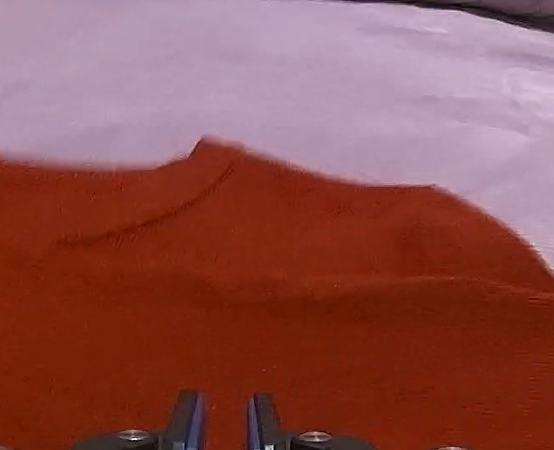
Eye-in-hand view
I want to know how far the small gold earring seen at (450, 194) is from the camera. no small gold earring visible
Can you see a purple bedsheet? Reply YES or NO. YES
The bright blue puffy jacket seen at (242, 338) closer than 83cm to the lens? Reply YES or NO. not in view
